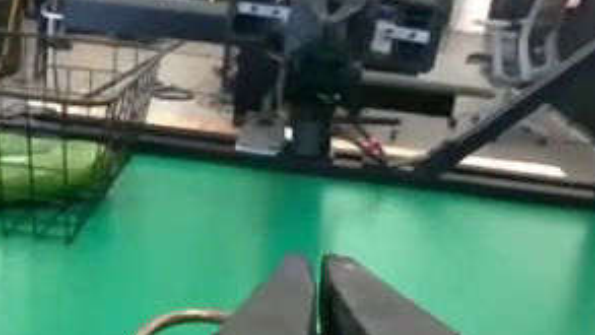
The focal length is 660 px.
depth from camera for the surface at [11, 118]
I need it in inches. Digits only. 30.8
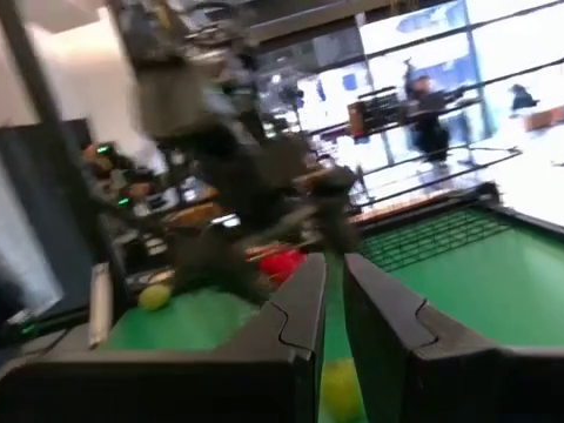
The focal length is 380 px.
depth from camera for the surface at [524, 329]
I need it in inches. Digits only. 14.9
